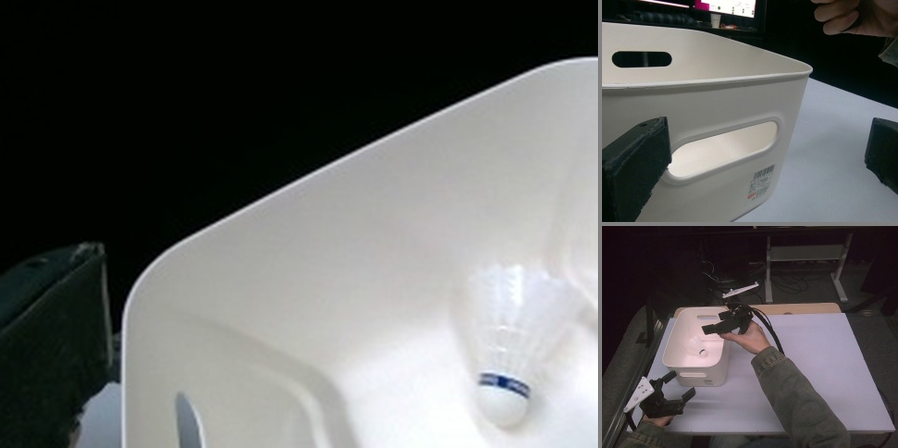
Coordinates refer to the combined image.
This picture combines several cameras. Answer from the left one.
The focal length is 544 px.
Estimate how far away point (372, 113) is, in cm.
82.9
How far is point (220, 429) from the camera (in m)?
0.265
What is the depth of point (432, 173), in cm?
28.8
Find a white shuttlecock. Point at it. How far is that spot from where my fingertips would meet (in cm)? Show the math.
Where the fingertips would meet: at (360, 250), depth ≈ 11.2 cm
White shuttlecock: at (512, 337), depth ≈ 33.1 cm
Forward = object depth − fingertip depth = 33.1 − 11.2 = 21.9 cm
Right of the fingertips ≈ 11.0 cm
Down from the fingertips ≈ 6.6 cm
Total distance = √(forward² + right² + down²) = √(21.9² + 11.0² + 6.6²) = 25.4 cm
